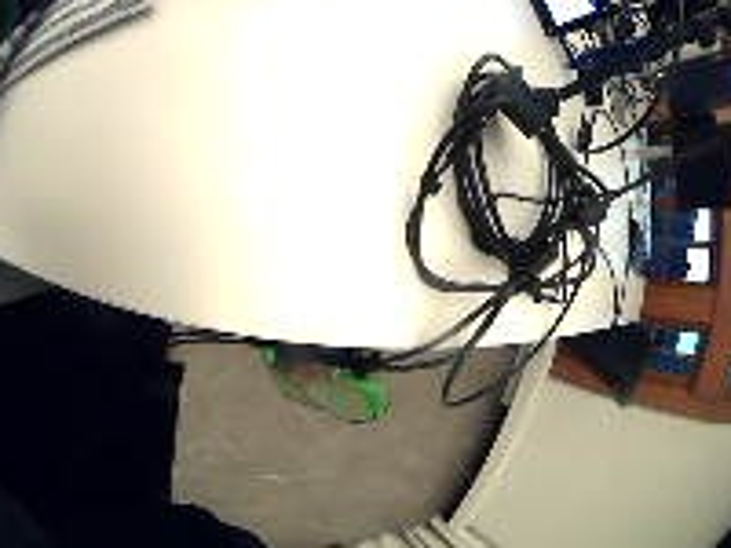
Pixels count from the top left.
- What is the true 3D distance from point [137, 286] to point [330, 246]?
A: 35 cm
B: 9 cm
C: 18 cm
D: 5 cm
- B: 9 cm
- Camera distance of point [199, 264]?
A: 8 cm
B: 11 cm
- B: 11 cm
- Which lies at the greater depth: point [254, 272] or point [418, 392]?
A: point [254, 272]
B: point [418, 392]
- B: point [418, 392]
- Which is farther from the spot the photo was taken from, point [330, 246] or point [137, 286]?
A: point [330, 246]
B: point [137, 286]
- A: point [330, 246]
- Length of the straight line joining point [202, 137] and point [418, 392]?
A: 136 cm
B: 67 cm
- A: 136 cm
